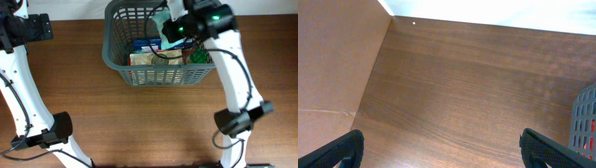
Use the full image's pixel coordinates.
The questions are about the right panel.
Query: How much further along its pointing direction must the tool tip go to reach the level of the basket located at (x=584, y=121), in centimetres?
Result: ~20.0 centimeters
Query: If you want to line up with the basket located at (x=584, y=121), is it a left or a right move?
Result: Right
